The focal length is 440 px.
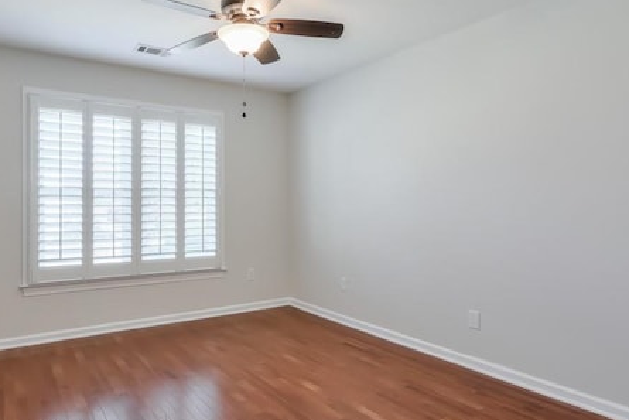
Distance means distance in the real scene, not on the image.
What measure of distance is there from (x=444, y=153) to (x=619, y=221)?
1273 mm

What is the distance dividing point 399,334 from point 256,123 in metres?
2.75

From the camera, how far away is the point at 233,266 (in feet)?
15.9

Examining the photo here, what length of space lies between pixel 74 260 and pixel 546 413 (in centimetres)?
375

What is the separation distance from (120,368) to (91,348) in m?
0.60

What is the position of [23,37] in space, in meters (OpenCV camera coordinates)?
(-2.30, -1.36, 3.29)

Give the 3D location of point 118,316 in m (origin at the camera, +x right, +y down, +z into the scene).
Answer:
(-1.90, 1.02, 4.08)

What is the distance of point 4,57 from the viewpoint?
11.5 feet

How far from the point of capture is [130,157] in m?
4.09

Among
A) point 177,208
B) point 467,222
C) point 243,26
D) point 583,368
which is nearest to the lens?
point 243,26

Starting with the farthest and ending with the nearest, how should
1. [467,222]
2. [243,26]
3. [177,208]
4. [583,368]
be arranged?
[177,208] > [467,222] > [583,368] > [243,26]

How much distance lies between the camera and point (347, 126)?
448 centimetres

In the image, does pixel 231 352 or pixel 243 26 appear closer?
pixel 243 26

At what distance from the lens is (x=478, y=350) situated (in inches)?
132

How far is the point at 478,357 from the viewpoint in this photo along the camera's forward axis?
132 inches

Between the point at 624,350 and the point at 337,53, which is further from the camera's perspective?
the point at 337,53

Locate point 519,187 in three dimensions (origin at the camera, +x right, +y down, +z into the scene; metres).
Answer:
(1.37, -0.15, 3.11)

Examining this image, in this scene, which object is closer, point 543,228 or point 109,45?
point 543,228

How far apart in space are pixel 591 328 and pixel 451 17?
2.23m

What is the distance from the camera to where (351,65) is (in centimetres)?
427

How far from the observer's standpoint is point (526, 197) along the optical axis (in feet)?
10.1

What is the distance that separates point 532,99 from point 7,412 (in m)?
3.81

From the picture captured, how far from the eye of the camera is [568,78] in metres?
2.86
